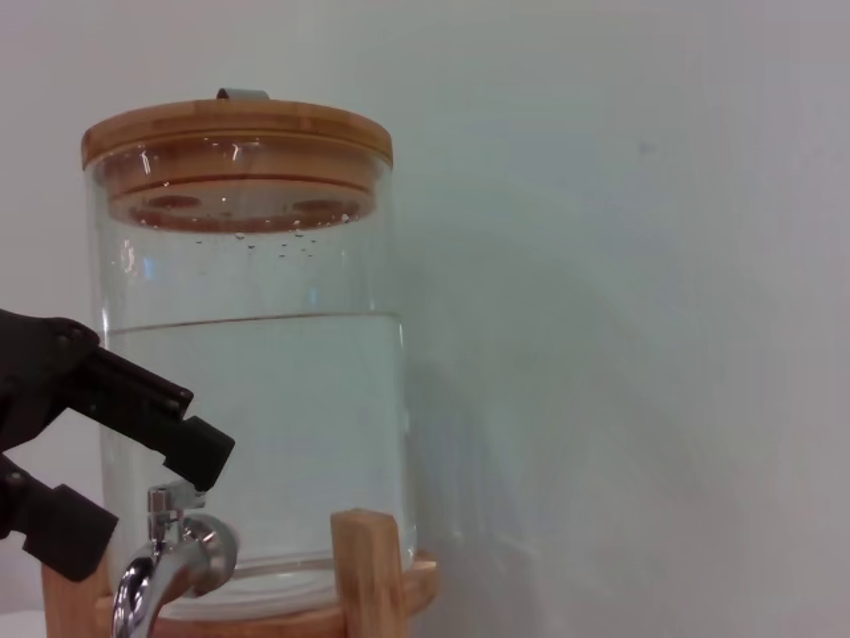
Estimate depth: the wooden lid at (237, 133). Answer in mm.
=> roughly 349 mm
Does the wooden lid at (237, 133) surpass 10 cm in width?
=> no
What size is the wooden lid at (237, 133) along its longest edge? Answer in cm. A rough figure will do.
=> roughly 15 cm
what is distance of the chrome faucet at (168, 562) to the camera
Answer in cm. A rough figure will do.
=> roughly 32 cm
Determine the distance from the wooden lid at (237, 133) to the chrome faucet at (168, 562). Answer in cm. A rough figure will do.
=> roughly 18 cm
